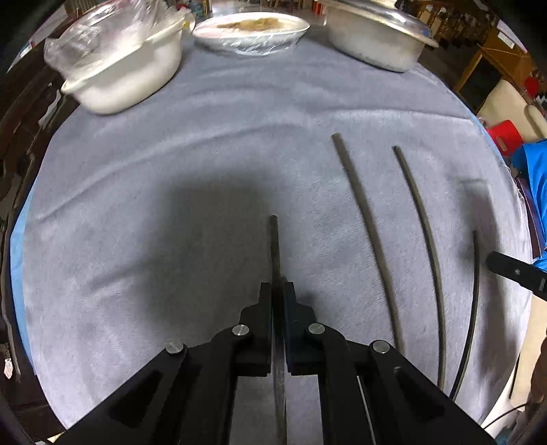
From where the picture was taken, the spot at pixel (214, 262) is about 5.3 inches away.
In camera coordinates, the spot at pixel (307, 291) has a depth of 5.2 inches.
The 3D distance between the spot at pixel (229, 200) and the spot at pixel (368, 272) comes to 4.4 inches.
The range from the camera to the spot at pixel (181, 125) is 6.7 inches.
The spot at pixel (341, 93) is at a depth of 7.6 inches.
